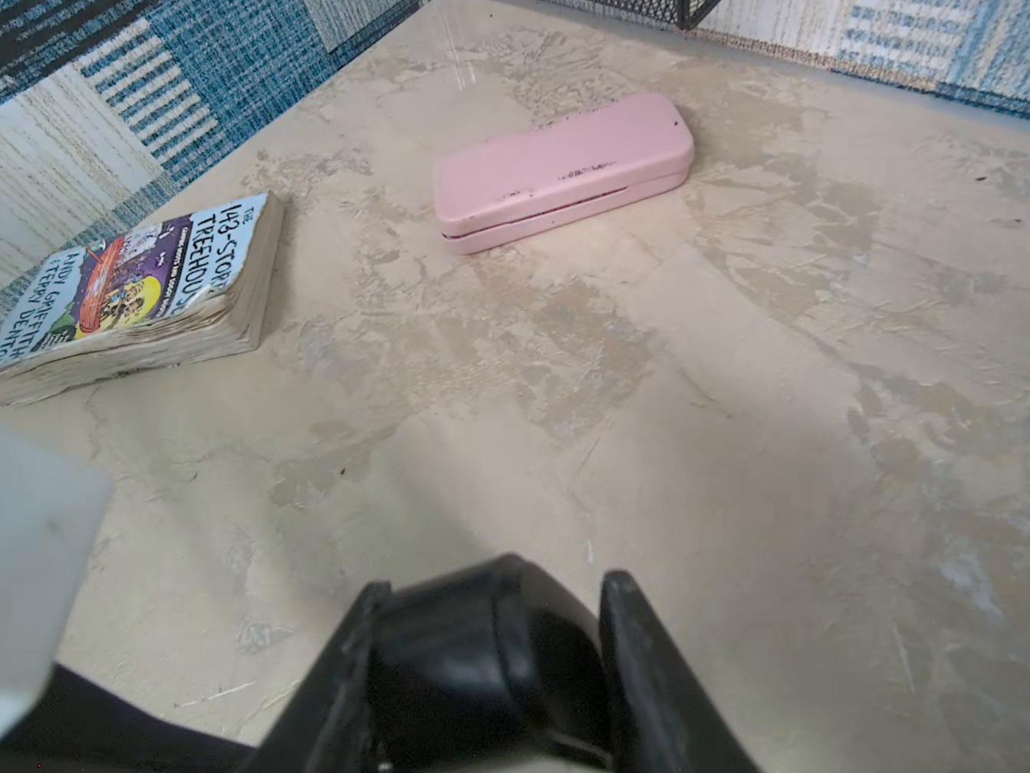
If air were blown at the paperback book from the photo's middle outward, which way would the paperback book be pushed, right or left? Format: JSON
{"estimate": "left"}
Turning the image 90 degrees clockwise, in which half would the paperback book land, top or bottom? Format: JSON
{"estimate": "top"}
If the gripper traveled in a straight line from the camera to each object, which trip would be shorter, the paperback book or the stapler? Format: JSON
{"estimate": "the stapler"}
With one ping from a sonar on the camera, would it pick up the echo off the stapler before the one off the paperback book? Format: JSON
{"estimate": "yes"}
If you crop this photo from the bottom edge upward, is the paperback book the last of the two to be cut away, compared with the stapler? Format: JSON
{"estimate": "yes"}
